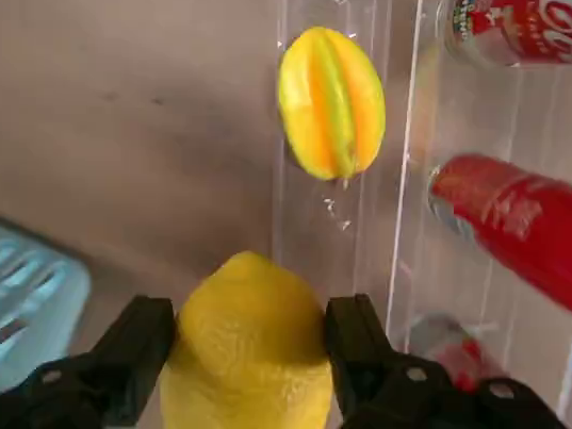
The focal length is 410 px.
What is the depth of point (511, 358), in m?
0.407
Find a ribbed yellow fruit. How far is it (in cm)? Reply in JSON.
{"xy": [332, 104], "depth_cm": 25.5}
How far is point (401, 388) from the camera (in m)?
0.090
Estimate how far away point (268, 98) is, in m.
0.313
